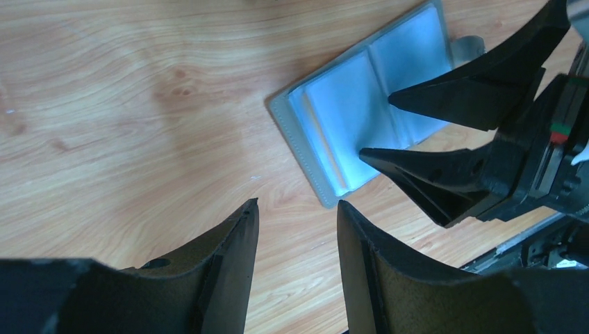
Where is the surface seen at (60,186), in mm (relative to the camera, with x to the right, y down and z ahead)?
(-140, 9, 174)

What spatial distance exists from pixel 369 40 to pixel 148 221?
0.201 m

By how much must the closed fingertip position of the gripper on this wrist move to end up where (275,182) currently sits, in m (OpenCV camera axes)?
(-0.017, -0.008, 0.079)

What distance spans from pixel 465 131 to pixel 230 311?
285 mm

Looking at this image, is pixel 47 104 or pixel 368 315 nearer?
pixel 368 315

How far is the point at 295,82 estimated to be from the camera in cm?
21.1

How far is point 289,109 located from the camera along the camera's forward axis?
0.208 m

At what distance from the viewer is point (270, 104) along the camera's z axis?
8.16 inches

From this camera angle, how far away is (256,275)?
0.247 meters

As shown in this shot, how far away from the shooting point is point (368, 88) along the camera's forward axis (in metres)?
0.223

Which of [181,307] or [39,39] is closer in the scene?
[181,307]

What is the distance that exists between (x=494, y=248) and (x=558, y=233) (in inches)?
4.56

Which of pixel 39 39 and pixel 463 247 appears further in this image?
pixel 463 247

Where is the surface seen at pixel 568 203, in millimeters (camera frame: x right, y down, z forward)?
(128, 16, 142)

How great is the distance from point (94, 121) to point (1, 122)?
0.136ft

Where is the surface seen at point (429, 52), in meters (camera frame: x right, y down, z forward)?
(0.102, -0.092, 0.235)

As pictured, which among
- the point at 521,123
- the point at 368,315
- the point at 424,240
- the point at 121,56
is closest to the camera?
the point at 368,315

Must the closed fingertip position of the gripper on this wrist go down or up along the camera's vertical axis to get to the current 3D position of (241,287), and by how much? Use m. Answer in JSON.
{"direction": "down", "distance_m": 0.023}

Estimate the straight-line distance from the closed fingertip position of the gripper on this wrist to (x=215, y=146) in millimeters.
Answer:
84

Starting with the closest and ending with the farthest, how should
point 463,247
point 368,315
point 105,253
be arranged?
point 368,315 < point 105,253 < point 463,247

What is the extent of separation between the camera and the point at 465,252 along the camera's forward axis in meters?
0.354

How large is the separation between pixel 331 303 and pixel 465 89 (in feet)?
0.722

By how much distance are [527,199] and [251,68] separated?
0.169 meters

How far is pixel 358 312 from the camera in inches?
3.76

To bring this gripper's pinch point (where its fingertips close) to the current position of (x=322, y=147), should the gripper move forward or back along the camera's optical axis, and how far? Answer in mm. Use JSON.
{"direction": "forward", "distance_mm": 74}

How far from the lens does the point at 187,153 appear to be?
19.7cm

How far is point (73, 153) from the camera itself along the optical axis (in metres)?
0.172
